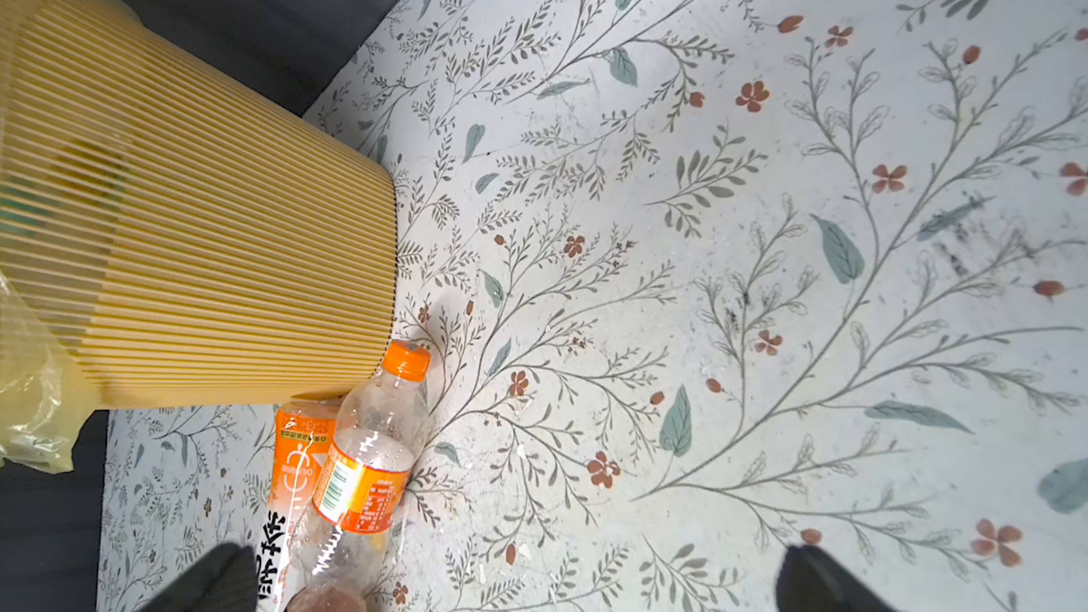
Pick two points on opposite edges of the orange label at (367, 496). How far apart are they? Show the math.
Real size ≈ 5.1 cm
Edge pixels: (320, 479), (394, 507)
Size in pixels = √((394 - 320)² + (507 - 479)²) = 79 px
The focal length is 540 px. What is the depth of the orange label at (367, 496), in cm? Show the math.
Depth = focal length · real size / size in pixels = 540 · 5.1 / 79 = 34.9 cm
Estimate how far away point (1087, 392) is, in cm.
19.1
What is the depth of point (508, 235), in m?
0.379
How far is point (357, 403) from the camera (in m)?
0.353
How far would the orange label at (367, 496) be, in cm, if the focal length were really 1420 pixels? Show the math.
Depth = focal length · real size / size in pixels = 1420 · 5.1 / 79 = 91.7 cm
